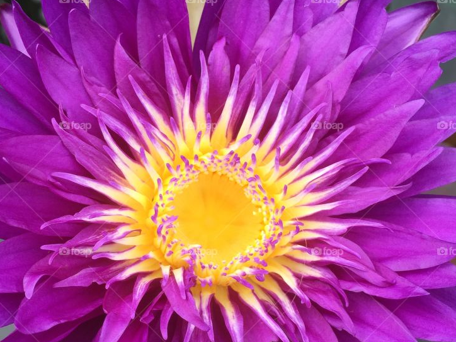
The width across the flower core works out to 3 centimeters.
